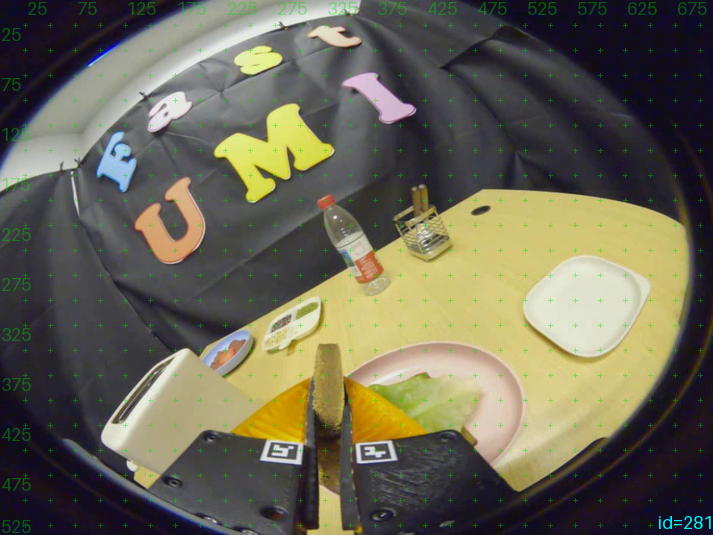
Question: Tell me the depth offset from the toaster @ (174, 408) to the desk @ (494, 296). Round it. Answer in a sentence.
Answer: The distance from the camera to the desk @ (494, 296) exceeds that to the toaster @ (174, 408) by 0.16 m.

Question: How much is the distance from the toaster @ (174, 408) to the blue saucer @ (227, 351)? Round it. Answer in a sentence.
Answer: The estimated distance from the blue saucer @ (227, 351) to the toaster @ (174, 408) is 0.43 m.

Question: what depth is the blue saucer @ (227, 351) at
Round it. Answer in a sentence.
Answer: The depth of the blue saucer @ (227, 351) is 0.53 m.

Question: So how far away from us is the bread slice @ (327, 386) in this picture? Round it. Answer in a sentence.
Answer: The z-distance from the camera to the bread slice @ (327, 386) is 0.11 m.

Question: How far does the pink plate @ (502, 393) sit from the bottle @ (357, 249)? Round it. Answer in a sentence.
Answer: The 3D distance between the bottle @ (357, 249) and the pink plate @ (502, 393) comes to 0.37 m.

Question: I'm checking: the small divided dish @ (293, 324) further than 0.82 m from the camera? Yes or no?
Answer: No

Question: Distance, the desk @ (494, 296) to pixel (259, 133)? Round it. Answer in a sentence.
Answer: The real-world distance between the desk @ (494, 296) and pixel (259, 133) is approximately 0.91 m.

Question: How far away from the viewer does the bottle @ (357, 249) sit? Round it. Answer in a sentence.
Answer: Measured from the camera, the bottle @ (357, 249) is 0.45 m away.

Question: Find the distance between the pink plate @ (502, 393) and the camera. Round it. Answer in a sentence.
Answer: The pink plate @ (502, 393) is at a depth of 0.16 m.

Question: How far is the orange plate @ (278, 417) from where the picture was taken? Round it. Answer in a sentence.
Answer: From the look of it, the orange plate @ (278, 417) is 0.08 m from the camera.

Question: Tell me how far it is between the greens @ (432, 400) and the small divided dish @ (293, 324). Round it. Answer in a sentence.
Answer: distance from the greens @ (432, 400) to the small divided dish @ (293, 324) is roughly 0.40 m

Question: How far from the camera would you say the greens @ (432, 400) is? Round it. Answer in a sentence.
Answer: In camera coordinates, the greens @ (432, 400) have a depth of 0.17 m.

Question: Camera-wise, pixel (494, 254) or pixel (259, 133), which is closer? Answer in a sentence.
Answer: Of pixel (494, 254) and pixel (259, 133), the lower depth value goes to pixel (494, 254).

